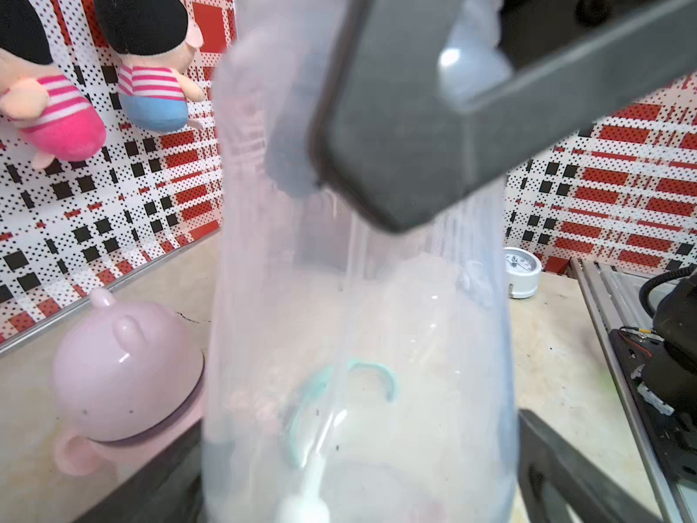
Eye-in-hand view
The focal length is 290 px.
Which would the camera see as farther away: point column 649, row 104 or point column 26, row 498?
(A) point column 26, row 498 (B) point column 649, row 104
=> (B) point column 649, row 104
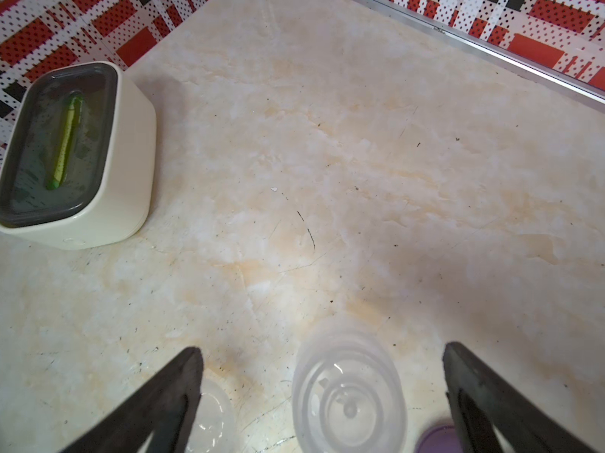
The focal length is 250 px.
Which would the camera see as farther away: point column 399, row 37 or point column 65, row 427?
(A) point column 399, row 37 (B) point column 65, row 427
=> (A) point column 399, row 37
